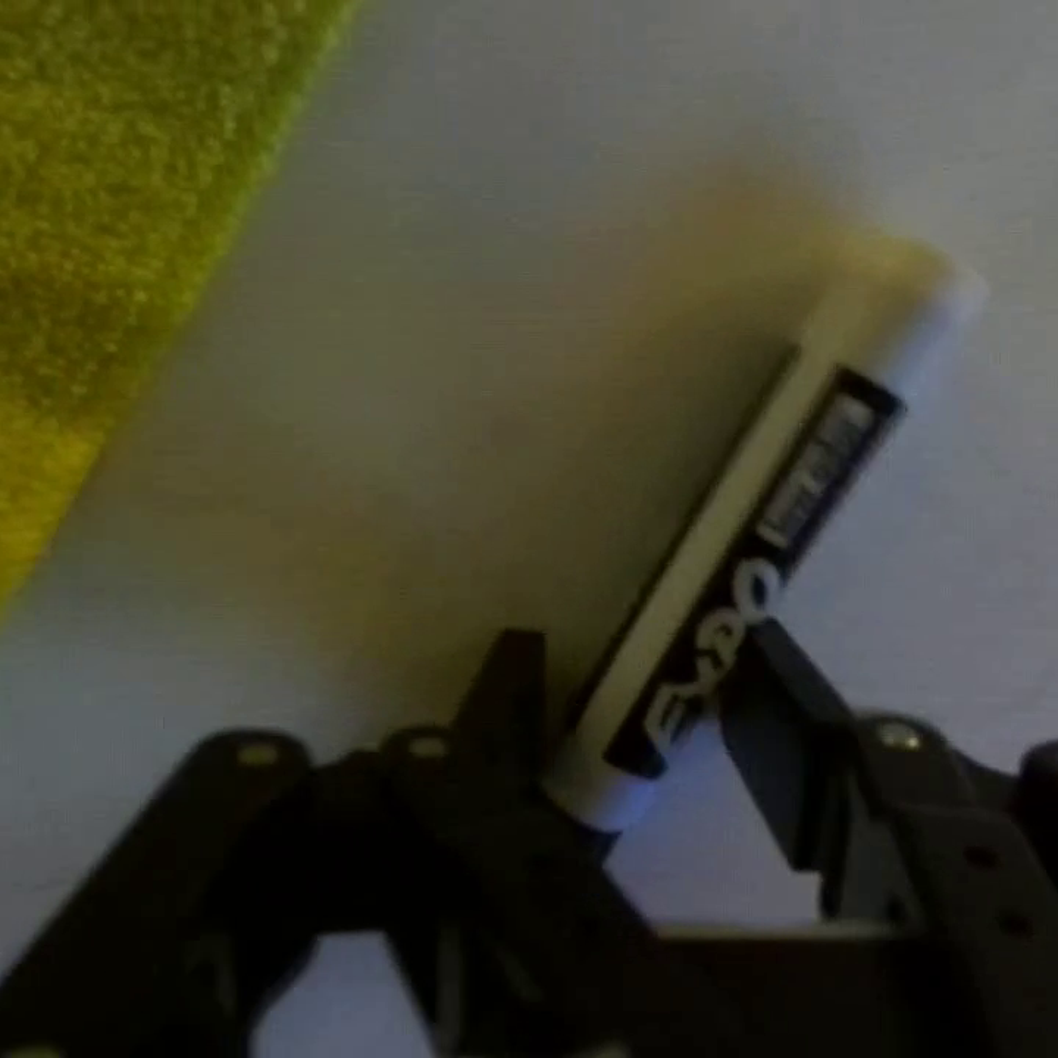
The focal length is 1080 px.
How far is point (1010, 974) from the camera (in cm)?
8.3
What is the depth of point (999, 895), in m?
0.095
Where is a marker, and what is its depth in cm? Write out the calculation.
Location: (901, 303)
Endpoints: (705, 500), (798, 562)
Apparent span = √((798 - 705)² + (562 - 500)²) = 112 px
Real span ≈ 1.5 cm
Depth = focal length · real span / apparent span = 1080 · 1.5 / 112 = 14.5 cm
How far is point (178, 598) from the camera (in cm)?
15.5
